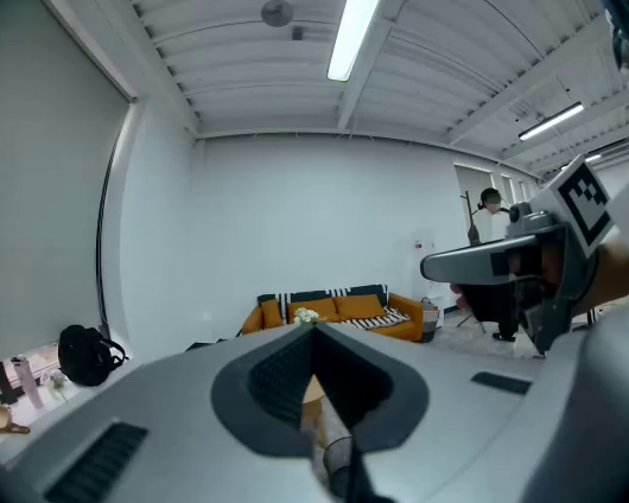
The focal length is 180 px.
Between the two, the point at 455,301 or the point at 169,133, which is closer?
the point at 169,133

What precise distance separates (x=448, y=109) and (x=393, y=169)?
3.829 ft

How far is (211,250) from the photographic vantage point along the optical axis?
1899mm

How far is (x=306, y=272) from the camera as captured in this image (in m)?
2.062

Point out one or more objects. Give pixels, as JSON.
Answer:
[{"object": "mesh bin", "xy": [336, 458]}]

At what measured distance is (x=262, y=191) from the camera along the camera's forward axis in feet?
6.550

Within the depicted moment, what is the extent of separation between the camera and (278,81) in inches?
52.54

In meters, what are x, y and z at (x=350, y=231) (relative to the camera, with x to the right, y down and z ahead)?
(0.441, -0.236, 2.138)

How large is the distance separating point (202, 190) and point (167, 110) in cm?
97.5

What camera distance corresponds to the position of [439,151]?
2.381m

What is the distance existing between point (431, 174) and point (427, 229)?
3.303 feet

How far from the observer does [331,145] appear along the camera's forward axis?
2125mm

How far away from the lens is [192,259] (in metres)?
1.857

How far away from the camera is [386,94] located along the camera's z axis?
1523 millimetres

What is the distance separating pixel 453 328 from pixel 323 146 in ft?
9.416

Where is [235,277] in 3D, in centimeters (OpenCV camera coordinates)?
(-90.3, 30.2, 194.5)

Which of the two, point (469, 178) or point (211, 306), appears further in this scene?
point (469, 178)

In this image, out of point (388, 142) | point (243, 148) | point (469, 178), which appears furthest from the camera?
point (469, 178)
